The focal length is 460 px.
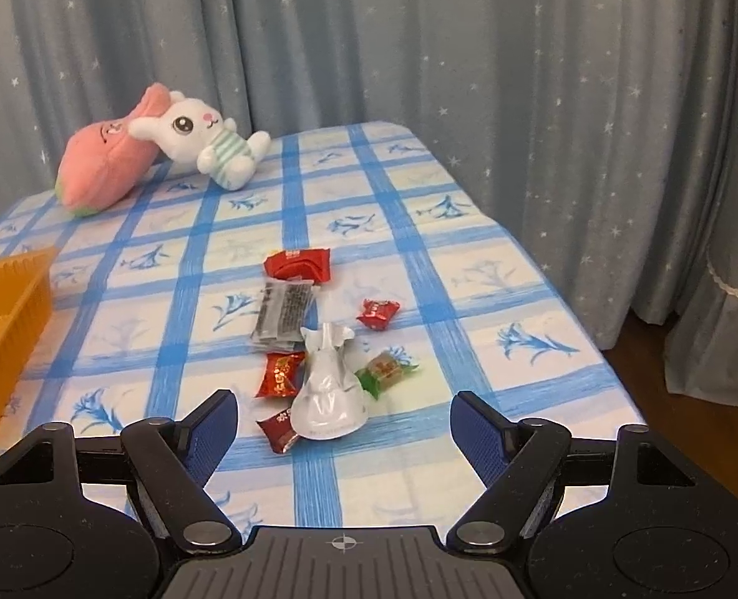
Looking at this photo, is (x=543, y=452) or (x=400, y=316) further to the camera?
(x=400, y=316)

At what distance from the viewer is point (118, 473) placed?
0.077 meters

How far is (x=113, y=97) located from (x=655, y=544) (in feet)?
3.305

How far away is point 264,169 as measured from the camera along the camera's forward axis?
2.253 feet

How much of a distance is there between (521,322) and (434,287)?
88 mm

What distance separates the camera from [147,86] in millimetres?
806

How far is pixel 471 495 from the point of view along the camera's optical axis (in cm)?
25.6

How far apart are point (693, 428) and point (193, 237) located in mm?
1316

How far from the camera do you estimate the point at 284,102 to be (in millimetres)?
799

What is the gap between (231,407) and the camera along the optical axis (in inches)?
4.59

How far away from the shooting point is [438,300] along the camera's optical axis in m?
0.405

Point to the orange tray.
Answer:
(25, 287)

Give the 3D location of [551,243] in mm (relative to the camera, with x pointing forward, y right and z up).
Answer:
(1181, 492, 148)

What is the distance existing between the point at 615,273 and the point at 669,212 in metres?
0.256

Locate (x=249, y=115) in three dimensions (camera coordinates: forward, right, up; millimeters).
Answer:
(813, -223, 349)

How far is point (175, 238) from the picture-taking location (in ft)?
1.739

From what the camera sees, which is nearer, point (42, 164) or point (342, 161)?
point (342, 161)

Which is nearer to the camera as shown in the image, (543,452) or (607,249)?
(543,452)

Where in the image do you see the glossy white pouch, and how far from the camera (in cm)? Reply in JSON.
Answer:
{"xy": [329, 394], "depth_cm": 29.8}
